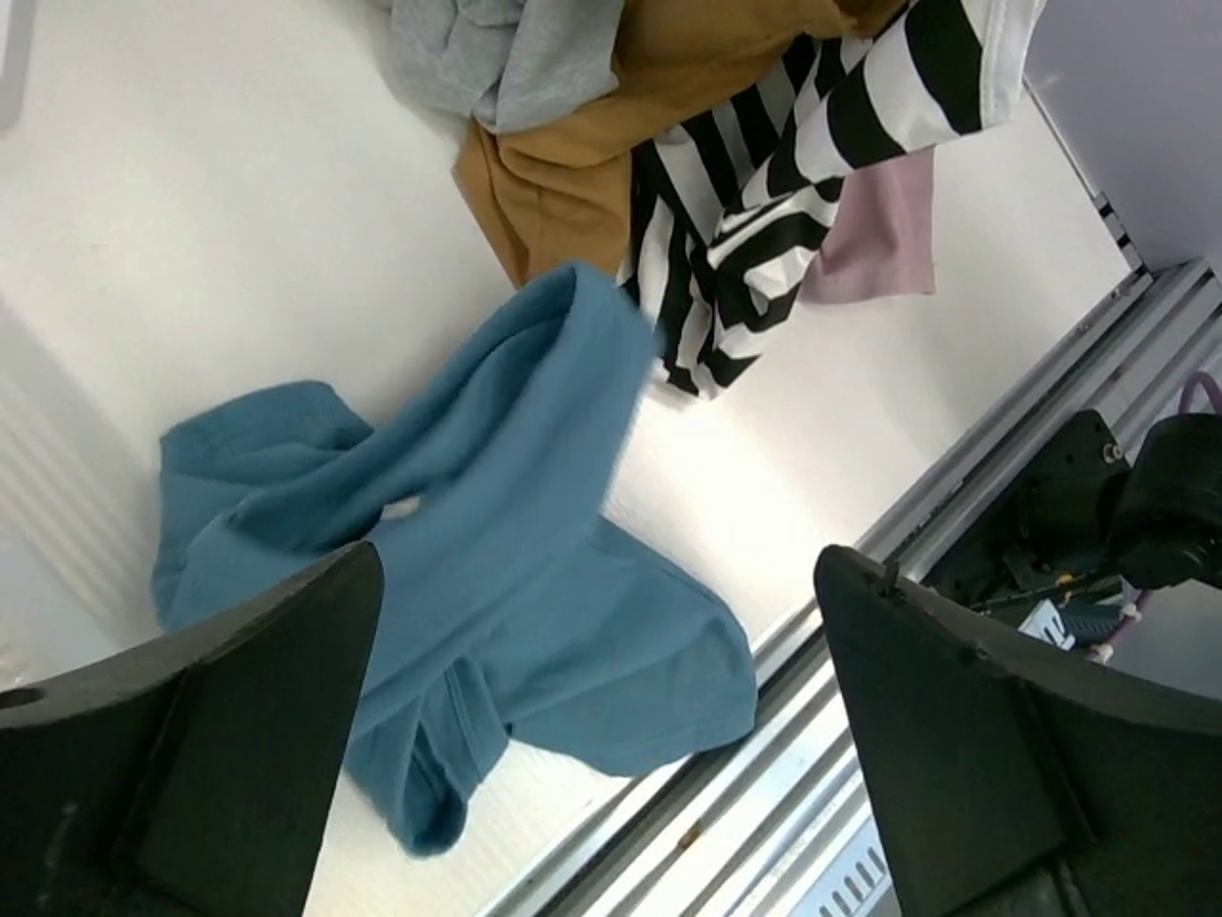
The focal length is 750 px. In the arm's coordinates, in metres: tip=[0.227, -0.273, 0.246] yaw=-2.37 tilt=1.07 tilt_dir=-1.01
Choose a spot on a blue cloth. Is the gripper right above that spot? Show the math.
Blue cloth: pixel (537, 625)
Spot straight below the gripper: (458, 575)
Gap right in the image ≈ 0.048 m
Gap up in the image ≈ -0.022 m
Image right, in the arm's axes = (cos(yaw), sin(yaw)) = (cos(-2.37), sin(-2.37)) = (-0.717, -0.697)
Image up, in the arm's axes = (-sin(yaw), cos(yaw)) = (0.697, -0.717)
Move = gap right × image right + gap up × image up = 0.048 × (-0.717, -0.697) + (-0.022) × (0.697, -0.717) = (-0.050, -0.018) m
Goal = tip + move = (0.227, -0.273) + (-0.050, -0.018) = (0.177, -0.291) m
Length of the move = √((-0.050)² + (-0.018)²) = 0.053 m
Lined up (within 0.02 m)? 0.053 ≥ 0.02, so no
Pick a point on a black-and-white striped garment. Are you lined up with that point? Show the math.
Black-and-white striped garment: pixel (829, 113)
Spot straight below the gripper: (458, 575)
Gap right in the image ≈ 0.117 m
Gap up in the image ≈ 0.178 m
Image right, in the arm's axes = (cos(yaw), sin(yaw)) = (cos(-2.37), sin(-2.37)) = (-0.717, -0.697)
Image up, in the arm's axes = (-sin(yaw), cos(yaw)) = (0.697, -0.717)
Move = gap right × image right + gap up × image up = 0.117 × (-0.717, -0.697) + 0.178 × (0.697, -0.717) = (0.040, -0.209) m
Goal = tip + move = (0.227, -0.273) + (0.040, -0.209) = (0.267, -0.482) m
Length of the move = √(0.040² + (-0.209)²) = 0.213 m
Lined up (within 0.02 m)? 0.213 ≥ 0.02, so no
